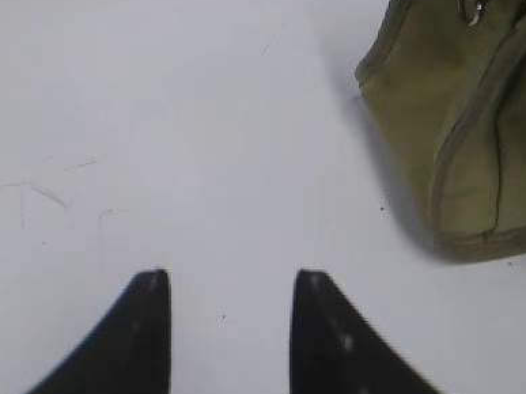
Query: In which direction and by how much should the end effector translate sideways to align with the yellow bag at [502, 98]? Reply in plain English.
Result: 13.1 centimetres right to line up with the yellow bag at [502, 98].
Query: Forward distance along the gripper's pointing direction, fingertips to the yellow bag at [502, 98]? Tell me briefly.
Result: Estimated 20.6 centimetres.
